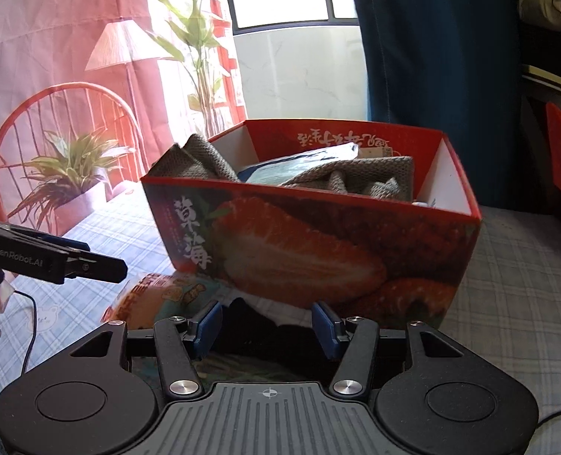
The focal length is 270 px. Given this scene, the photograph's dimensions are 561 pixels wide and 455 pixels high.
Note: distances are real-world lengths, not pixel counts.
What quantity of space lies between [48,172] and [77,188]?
0.083 metres

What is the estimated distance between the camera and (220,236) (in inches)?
9.87

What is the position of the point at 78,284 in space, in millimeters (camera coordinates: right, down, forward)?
(-293, 80, 320)

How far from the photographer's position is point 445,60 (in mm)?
311

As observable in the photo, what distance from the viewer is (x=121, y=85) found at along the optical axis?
52.5 centimetres

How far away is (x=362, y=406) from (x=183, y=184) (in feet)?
0.741

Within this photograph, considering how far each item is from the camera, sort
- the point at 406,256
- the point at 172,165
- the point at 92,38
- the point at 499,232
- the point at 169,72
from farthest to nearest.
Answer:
the point at 169,72 → the point at 92,38 → the point at 499,232 → the point at 172,165 → the point at 406,256

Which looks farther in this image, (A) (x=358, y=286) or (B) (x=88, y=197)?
(B) (x=88, y=197)

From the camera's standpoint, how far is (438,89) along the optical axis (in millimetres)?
348

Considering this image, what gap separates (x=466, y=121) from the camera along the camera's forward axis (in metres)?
0.347

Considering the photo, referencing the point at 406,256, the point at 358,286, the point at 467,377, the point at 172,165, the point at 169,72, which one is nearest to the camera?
the point at 467,377

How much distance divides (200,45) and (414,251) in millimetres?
881

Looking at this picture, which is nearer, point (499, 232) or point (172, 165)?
point (172, 165)

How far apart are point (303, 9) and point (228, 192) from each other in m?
2.073

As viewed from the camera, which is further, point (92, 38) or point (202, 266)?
point (92, 38)

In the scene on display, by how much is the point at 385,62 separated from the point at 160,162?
0.365 m

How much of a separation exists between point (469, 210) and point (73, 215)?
26.06 inches

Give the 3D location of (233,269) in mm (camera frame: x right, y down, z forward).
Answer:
(-46, 41, 270)

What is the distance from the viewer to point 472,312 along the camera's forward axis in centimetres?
22.5

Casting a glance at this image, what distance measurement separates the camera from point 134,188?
23.07 inches

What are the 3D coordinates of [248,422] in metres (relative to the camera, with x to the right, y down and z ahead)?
(-0.006, 0.038, 0.045)

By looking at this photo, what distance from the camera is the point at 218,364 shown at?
20.9cm

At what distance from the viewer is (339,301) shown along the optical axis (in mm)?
233
